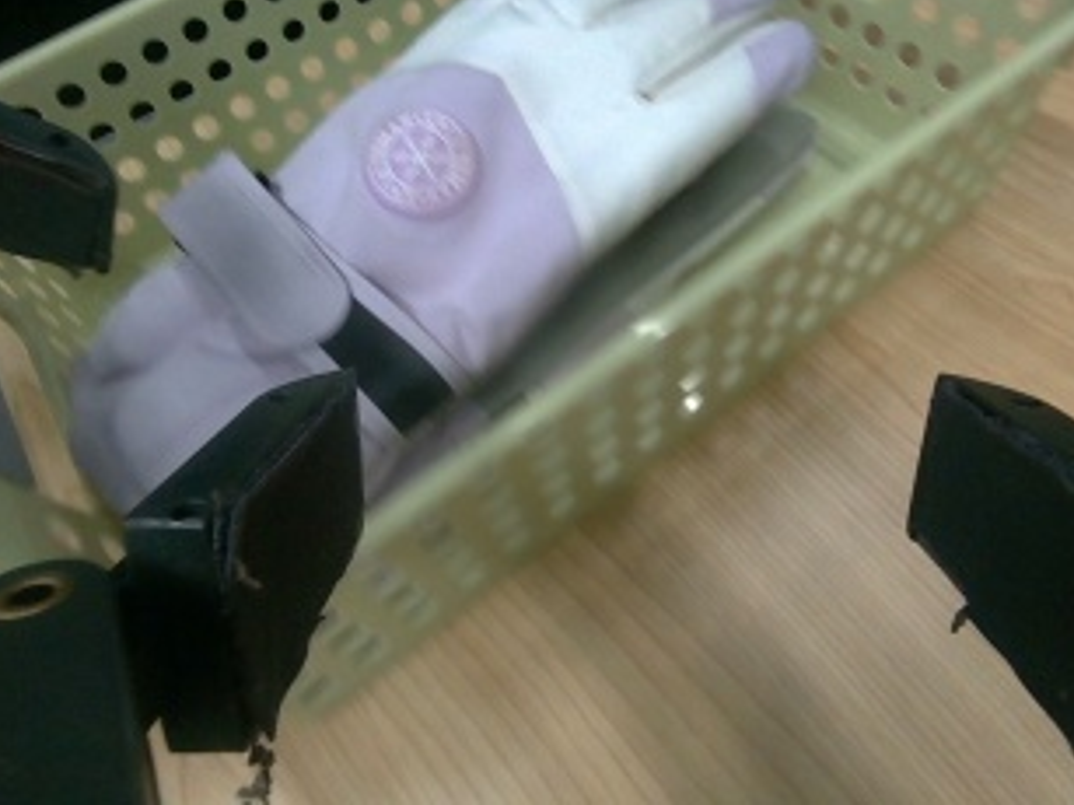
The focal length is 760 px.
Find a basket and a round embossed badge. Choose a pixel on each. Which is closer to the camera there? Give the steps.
Basket: pixel (211, 68), depth ≈ 26.9 cm
Round embossed badge: pixel (421, 148), depth ≈ 19.7 cm
Depths: 19.7 < 26.9
Answer: round embossed badge
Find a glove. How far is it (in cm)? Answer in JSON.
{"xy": [596, 71], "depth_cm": 20.5}
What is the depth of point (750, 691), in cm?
19.1
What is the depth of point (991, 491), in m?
0.084
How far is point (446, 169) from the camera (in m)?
0.197
